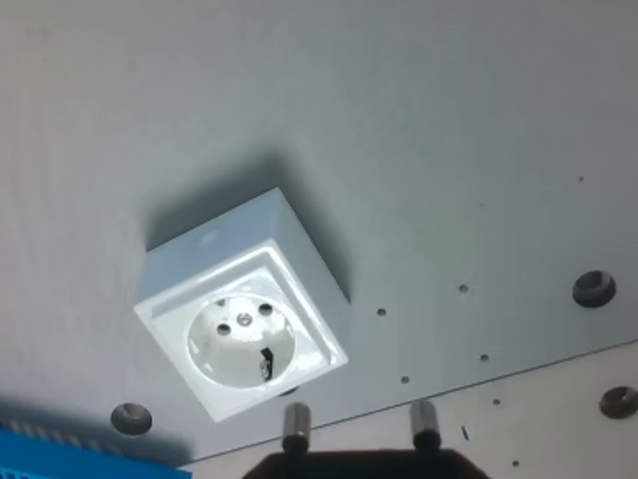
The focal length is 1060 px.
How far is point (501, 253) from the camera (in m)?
0.441
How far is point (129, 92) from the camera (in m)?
0.405
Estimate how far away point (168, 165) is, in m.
0.419
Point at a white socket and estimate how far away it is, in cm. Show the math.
Location: (243, 304)
Endpoints: (201, 225), (284, 391)
Span in the image = √((284 − 201)² + (391 − 225)²) = 186 px
Physical span ≈ 7.4 cm
Depth = focal length × physical span / span in the image = 1060 × 7.4 / 186 = 42.2 cm
